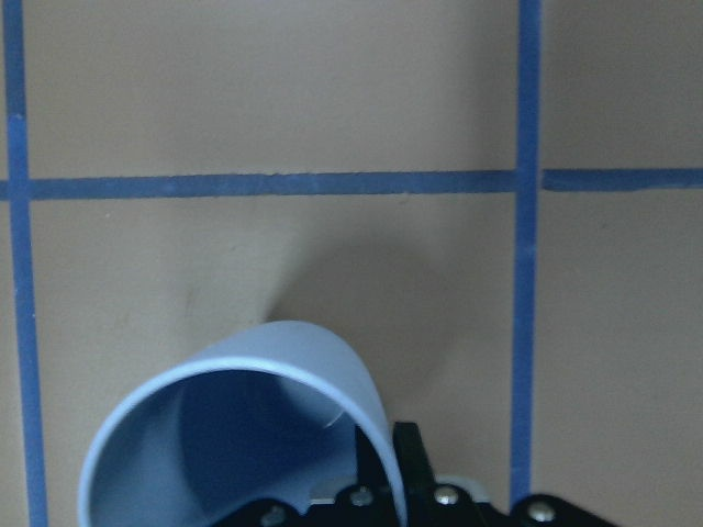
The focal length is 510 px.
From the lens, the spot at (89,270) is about 0.240 meters away.
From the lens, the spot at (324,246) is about 0.235 meters away.
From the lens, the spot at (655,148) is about 0.227 meters away.
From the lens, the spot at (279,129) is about 0.232 meters away.
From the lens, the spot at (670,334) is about 0.233 meters away.
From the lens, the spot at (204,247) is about 0.237 meters away.
